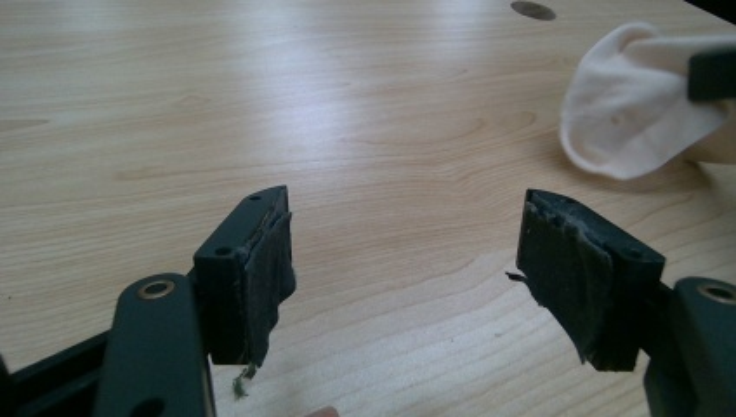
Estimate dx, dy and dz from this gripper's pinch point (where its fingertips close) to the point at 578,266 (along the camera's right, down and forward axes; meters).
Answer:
(0.035, 0.005, -0.034)

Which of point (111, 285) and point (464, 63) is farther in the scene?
point (464, 63)

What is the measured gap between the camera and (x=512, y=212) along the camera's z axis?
0.198m

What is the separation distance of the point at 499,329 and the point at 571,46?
31.4 cm

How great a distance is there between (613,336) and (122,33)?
0.334 meters

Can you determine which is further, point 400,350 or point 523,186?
point 523,186

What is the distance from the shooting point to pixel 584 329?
0.256 ft

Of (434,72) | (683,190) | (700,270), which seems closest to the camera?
(700,270)

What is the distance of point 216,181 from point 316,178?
50 millimetres

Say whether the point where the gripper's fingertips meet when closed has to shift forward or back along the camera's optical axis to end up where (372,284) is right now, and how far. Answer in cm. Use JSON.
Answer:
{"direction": "forward", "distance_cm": 4.8}

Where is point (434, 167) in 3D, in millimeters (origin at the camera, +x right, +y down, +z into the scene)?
(38, -23, 215)

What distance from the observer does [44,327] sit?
0.134 m

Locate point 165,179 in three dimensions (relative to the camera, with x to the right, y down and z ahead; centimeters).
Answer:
(-10.0, -1.4, 18.5)

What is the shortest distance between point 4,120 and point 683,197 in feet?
1.259

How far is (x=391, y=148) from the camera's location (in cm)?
22.1

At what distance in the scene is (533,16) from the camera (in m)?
0.389

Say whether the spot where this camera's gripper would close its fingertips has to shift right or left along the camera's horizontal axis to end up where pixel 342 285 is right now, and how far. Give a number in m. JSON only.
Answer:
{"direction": "left", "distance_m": 0.020}

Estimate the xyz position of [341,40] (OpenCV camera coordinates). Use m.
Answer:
(-0.022, -0.135, 0.301)

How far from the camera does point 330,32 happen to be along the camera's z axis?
310 millimetres

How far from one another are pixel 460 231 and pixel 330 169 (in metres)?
0.076

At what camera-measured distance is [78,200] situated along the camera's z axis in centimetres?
17.1

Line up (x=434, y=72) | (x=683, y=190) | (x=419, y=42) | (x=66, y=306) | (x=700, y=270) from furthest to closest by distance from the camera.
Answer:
(x=419, y=42)
(x=434, y=72)
(x=683, y=190)
(x=700, y=270)
(x=66, y=306)

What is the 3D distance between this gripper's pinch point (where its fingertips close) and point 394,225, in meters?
0.070

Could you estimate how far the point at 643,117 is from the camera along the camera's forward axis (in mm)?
207

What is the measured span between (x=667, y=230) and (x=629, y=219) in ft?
0.068

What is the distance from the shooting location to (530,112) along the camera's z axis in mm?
266

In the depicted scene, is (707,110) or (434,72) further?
(434,72)
